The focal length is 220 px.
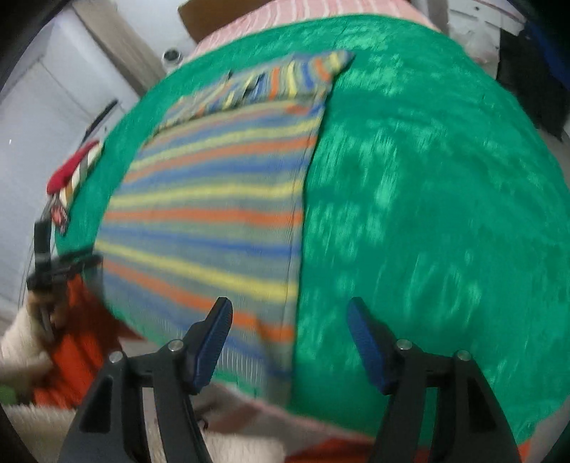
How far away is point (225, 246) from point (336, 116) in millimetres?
174

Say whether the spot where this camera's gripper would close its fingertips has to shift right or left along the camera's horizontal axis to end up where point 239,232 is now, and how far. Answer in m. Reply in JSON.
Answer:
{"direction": "left", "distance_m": 0.041}

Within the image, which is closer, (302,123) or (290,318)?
(290,318)

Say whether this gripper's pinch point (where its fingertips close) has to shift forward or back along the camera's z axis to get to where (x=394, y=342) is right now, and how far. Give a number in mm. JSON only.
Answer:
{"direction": "back", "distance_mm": 53}

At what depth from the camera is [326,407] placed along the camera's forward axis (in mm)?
110

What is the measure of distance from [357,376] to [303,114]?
0.812ft

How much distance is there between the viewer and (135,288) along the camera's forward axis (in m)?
0.197

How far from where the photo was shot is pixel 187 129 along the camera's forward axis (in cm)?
30.1

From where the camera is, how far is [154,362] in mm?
61

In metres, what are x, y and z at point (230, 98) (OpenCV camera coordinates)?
(-0.100, -0.250, 0.304)

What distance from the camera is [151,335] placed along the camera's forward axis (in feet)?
0.568

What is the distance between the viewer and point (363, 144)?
0.570 feet

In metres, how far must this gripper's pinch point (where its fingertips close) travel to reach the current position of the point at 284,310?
0.012

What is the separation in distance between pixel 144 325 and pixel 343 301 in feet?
0.635

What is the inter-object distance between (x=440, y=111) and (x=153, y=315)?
358 mm

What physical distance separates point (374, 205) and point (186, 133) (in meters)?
0.310

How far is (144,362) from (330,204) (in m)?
0.151

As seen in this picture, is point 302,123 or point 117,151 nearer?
point 302,123

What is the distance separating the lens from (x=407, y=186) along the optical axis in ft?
0.484

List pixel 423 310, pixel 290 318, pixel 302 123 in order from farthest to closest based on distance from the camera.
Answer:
1. pixel 302 123
2. pixel 290 318
3. pixel 423 310

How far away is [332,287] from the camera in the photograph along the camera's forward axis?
5.28 inches

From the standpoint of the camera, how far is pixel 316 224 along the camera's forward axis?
0.514ft

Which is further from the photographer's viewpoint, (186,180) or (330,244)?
(186,180)

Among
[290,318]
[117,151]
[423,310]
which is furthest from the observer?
[117,151]

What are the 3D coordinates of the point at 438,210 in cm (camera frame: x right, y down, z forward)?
(10.9, -2.6, 13.3)

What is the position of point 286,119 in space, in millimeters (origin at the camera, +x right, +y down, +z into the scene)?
(-3, -143, 220)

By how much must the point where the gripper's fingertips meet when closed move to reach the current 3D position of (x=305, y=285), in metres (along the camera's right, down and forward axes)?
(0.010, -0.010, 0.012)
